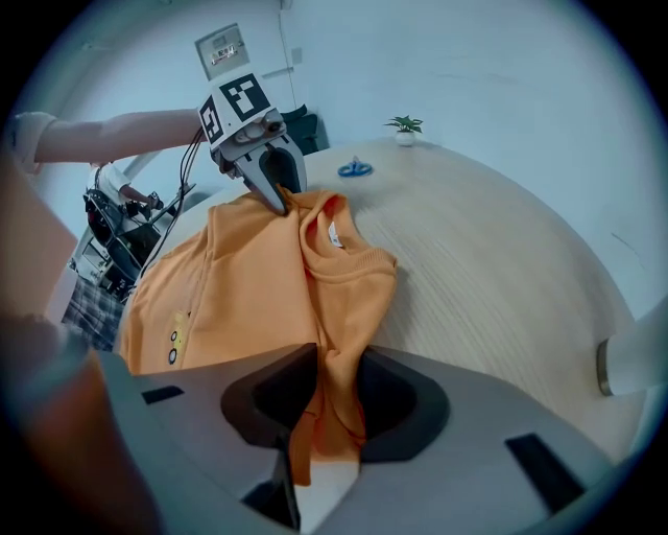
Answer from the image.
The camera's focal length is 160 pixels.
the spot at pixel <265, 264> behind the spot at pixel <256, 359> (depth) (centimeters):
8.3
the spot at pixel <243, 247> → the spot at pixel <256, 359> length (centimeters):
15.1
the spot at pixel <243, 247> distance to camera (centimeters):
18.1
